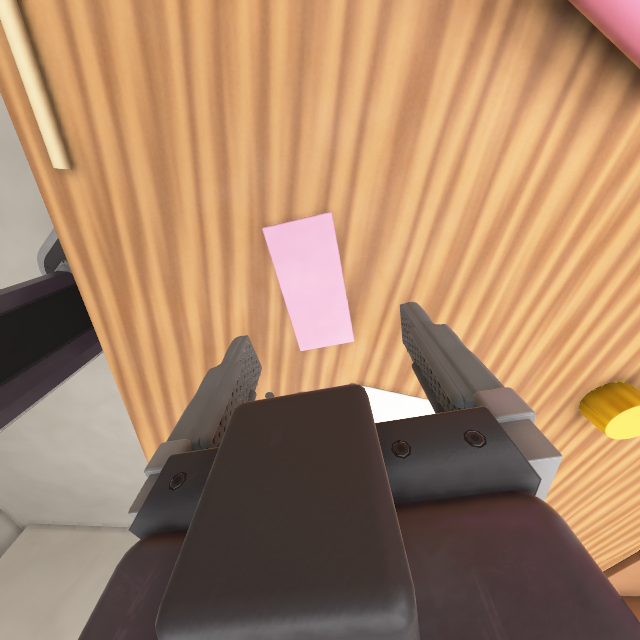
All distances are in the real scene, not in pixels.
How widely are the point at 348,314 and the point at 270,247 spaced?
97 mm

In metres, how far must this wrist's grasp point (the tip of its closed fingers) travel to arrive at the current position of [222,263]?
0.129

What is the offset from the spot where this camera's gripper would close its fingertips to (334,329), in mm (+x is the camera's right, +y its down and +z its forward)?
(11, -2, 95)

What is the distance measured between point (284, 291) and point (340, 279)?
54mm

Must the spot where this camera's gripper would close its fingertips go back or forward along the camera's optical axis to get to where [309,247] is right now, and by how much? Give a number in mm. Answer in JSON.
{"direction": "forward", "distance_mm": 55}

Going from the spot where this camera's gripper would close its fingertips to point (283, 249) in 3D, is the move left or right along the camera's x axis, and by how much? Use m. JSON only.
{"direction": "left", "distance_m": 0.036}

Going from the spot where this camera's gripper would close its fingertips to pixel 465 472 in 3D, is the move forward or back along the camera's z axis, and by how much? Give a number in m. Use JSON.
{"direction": "back", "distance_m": 0.104}

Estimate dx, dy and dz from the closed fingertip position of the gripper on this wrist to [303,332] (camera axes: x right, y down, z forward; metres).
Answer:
(-0.021, 0.001, 0.096)

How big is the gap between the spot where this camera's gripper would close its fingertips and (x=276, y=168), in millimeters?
135

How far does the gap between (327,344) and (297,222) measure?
125 mm

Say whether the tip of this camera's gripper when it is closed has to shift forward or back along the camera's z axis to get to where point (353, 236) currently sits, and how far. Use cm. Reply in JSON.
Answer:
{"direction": "forward", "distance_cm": 5.3}

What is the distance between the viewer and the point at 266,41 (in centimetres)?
15.4

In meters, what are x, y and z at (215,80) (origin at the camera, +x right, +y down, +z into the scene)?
(-0.069, -0.159, 0.163)

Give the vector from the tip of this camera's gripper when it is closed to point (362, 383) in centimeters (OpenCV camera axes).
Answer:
(4.7, 6.4, 13.5)

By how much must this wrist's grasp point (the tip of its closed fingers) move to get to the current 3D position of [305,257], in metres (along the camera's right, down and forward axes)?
(-0.017, -0.067, 0.059)

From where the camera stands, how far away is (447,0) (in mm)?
146

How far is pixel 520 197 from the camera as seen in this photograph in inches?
7.77

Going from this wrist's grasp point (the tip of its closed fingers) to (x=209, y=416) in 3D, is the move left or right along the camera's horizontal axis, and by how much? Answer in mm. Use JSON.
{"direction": "left", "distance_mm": 49}

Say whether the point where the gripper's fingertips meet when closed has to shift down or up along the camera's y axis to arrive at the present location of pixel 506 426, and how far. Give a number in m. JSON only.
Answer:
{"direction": "down", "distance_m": 0.019}

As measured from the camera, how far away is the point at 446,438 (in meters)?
0.061
